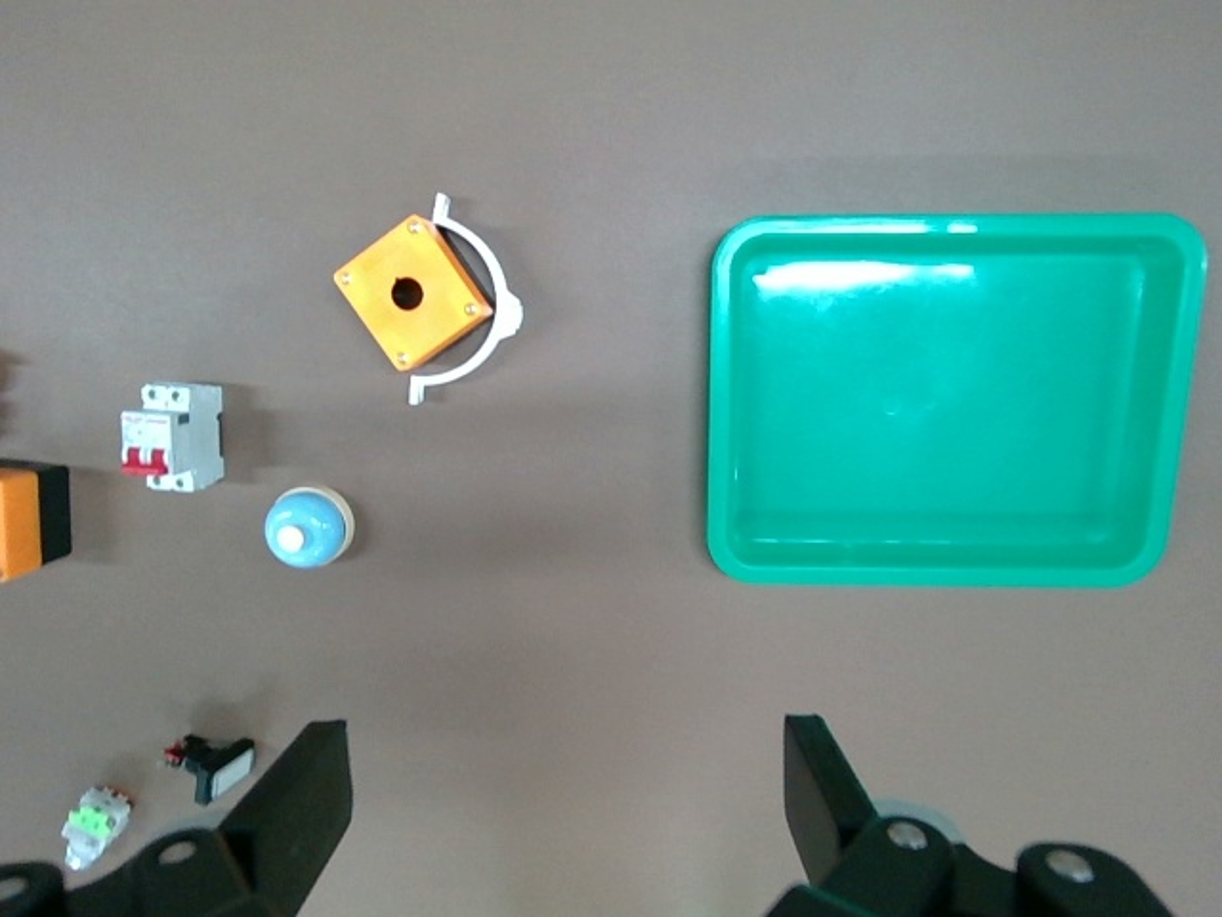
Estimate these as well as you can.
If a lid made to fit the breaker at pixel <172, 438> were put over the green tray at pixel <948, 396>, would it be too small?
yes

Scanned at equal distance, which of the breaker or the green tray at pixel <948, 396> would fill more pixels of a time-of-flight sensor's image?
the green tray

